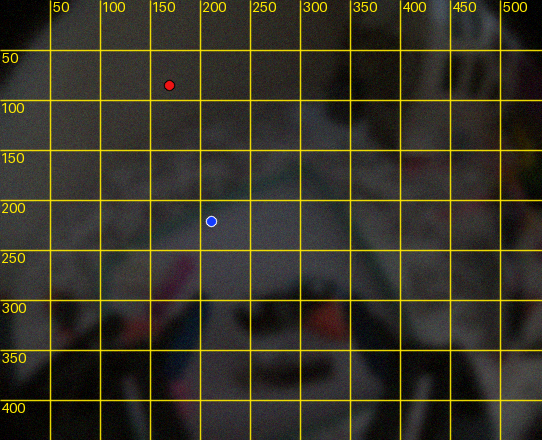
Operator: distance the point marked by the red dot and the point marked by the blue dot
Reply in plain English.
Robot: About 0.325 m.
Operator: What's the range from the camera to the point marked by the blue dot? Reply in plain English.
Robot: Maybe 0.226 m.
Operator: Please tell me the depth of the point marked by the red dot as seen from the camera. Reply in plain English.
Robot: 0.292 m, roughly.
